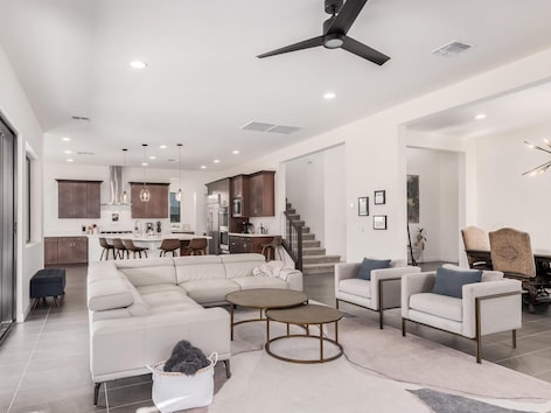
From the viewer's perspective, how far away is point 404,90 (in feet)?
17.3

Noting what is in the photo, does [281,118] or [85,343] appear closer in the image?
[85,343]

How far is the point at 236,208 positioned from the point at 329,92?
19.3ft

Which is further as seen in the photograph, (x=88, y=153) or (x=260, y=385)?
(x=88, y=153)

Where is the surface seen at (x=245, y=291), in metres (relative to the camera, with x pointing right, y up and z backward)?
(-0.36, -0.99, -4.25)

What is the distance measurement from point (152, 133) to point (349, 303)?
5.01 meters

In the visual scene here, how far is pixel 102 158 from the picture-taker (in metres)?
9.94

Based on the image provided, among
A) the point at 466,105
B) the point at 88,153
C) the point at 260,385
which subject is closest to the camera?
the point at 260,385

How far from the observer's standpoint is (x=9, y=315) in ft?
14.3

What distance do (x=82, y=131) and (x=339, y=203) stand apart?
664 centimetres

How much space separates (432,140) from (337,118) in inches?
100

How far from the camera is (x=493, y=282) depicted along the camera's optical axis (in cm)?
359

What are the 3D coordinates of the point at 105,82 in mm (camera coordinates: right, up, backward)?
(-2155, 1569, -4570)

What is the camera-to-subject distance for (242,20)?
3.30 metres

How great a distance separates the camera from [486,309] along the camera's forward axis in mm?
3502

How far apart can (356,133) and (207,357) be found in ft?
17.1

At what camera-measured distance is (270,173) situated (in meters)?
9.60

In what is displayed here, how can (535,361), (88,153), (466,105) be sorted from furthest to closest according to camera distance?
1. (88,153)
2. (466,105)
3. (535,361)

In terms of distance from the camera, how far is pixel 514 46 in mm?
4037

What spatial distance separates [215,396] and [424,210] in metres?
9.52

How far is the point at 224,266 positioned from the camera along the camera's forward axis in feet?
17.8

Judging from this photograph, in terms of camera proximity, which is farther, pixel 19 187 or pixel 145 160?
pixel 145 160

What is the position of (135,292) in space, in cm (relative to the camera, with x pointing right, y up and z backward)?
(-133, -82, -339)
